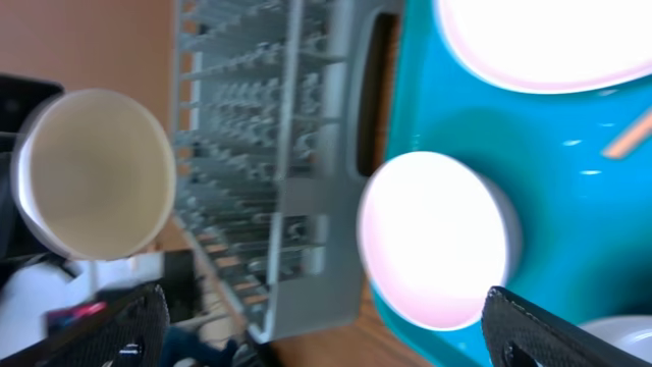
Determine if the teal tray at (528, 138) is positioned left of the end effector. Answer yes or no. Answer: No.
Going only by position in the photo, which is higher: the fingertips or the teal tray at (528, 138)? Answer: The teal tray at (528, 138).
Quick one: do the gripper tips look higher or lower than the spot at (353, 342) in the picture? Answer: Higher.
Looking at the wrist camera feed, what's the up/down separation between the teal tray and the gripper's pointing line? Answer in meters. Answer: Up 0.009 m.
